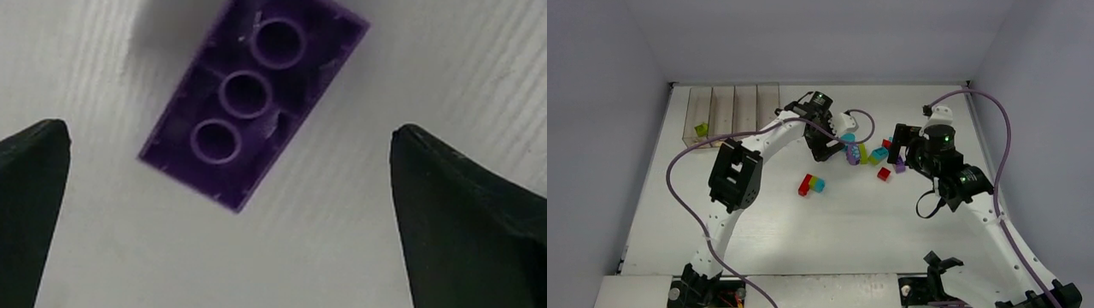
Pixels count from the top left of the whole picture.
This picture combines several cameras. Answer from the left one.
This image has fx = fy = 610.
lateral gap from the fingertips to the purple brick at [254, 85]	0.3 in to the right.
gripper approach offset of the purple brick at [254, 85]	0.4 in.
